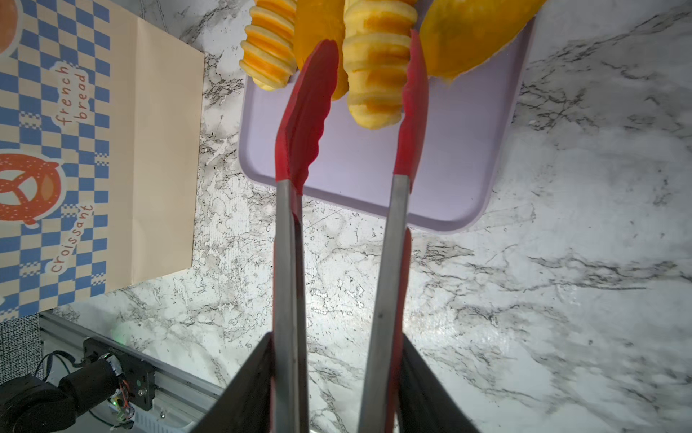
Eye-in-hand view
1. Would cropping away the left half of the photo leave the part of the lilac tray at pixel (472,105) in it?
Yes.
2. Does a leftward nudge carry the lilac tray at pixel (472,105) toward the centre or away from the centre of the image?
Toward the centre.
